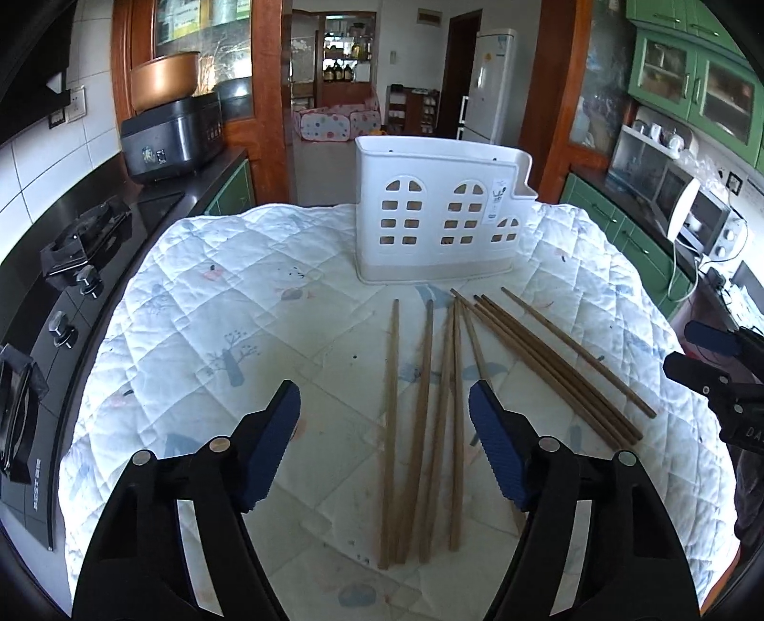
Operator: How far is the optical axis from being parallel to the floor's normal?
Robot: 43 deg
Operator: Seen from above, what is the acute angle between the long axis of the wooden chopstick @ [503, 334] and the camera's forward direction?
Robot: 64 deg
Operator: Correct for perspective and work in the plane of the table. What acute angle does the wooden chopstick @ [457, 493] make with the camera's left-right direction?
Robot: 87 deg
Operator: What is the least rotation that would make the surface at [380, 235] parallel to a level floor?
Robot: 90 deg
